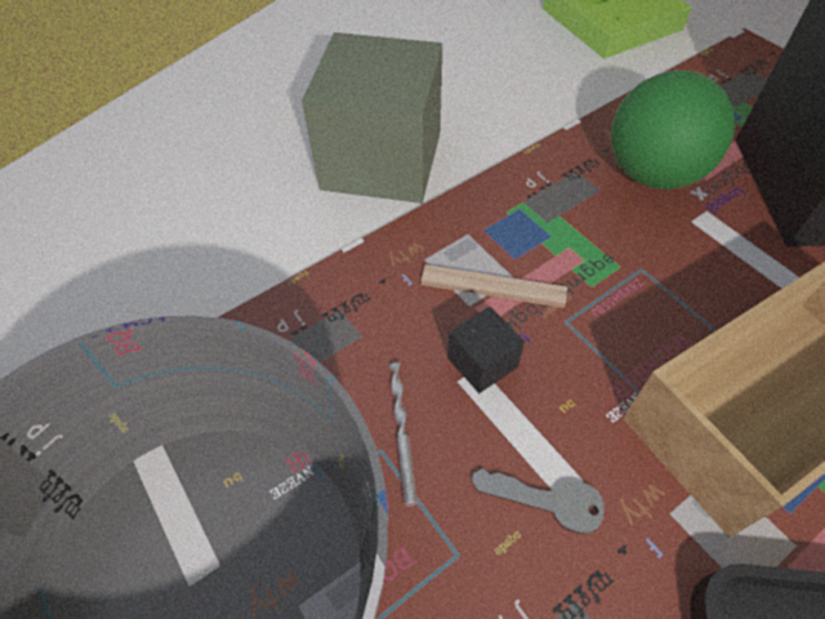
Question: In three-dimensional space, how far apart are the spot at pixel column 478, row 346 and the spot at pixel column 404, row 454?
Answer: 5.1 cm

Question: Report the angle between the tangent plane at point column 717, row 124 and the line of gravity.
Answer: 41 deg

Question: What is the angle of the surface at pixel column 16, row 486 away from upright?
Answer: 10 deg

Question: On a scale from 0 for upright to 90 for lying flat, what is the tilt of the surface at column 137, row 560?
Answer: 90 deg

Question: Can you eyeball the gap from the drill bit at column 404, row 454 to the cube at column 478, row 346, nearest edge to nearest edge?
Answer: 2.1 cm

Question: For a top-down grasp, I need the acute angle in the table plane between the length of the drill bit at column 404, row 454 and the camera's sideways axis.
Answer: 83 deg

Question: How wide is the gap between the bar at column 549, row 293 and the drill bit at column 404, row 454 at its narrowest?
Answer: 4.5 cm

